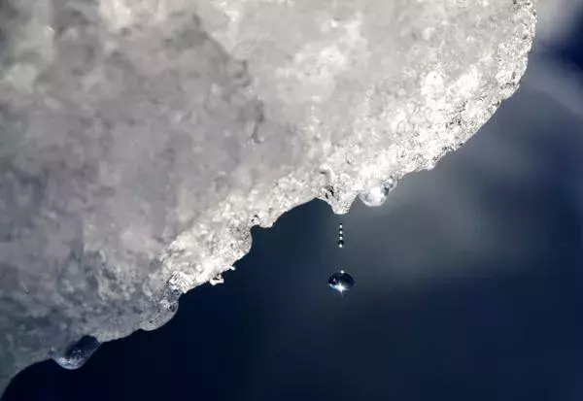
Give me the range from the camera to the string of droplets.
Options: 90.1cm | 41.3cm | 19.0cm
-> 19.0cm
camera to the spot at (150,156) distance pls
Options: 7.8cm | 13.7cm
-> 13.7cm
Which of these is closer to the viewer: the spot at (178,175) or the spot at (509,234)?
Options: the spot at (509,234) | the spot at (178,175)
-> the spot at (178,175)
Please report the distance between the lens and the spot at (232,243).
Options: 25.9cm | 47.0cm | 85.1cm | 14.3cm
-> 14.3cm
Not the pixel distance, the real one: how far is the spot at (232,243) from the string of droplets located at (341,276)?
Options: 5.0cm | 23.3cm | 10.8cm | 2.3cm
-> 5.0cm
